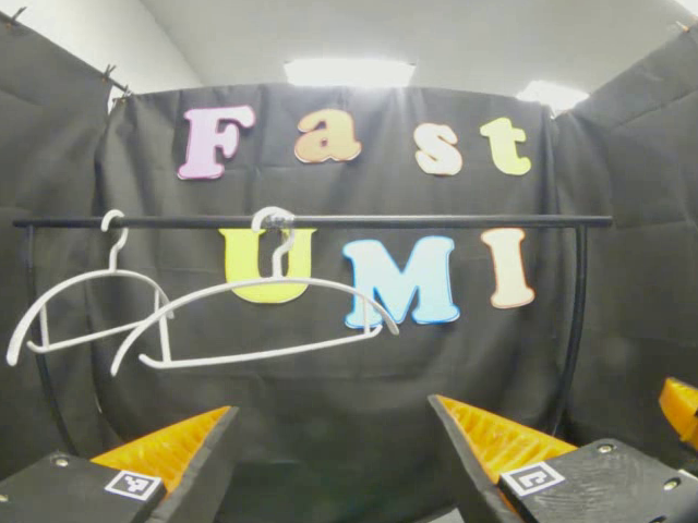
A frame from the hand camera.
Check whether the distance from the camera to the point at x=369, y=10 exceeds 130 cm. Answer in JSON. Answer: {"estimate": true}
Check whether the distance from the camera to the point at x=120, y=87 exceeds 70 cm. Answer in JSON. Answer: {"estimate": true}
Check whether the distance from the camera to the point at x=418, y=340 exceeds 49 cm. Answer in JSON. Answer: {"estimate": true}
Check whether the distance from the camera to the point at x=310, y=130 exceeds 48 cm. Answer in JSON. Answer: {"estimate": true}
Check whether the distance from the camera to the point at x=86, y=134 exceeds 200 cm. Answer in JSON. Answer: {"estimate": false}
